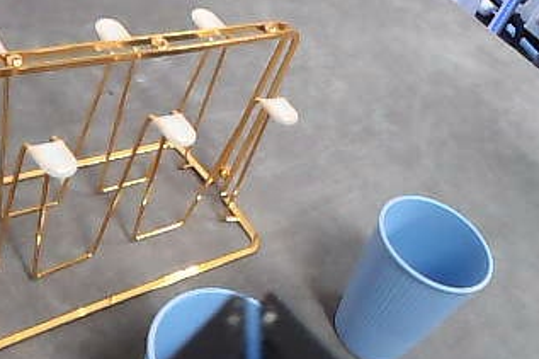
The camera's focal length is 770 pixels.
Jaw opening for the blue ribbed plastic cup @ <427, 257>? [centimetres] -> A gripper closing on the blue ribbed plastic cup @ <427, 257> needs an opening of about 7.2 centimetres.
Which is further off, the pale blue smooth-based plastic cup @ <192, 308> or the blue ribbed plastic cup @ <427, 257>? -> Of the two, the pale blue smooth-based plastic cup @ <192, 308> and the blue ribbed plastic cup @ <427, 257>, the farther is the blue ribbed plastic cup.
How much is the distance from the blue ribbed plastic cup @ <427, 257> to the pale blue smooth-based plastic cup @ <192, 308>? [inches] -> Straight-line distance, the blue ribbed plastic cup @ <427, 257> to the pale blue smooth-based plastic cup @ <192, 308>: 8.4 inches.
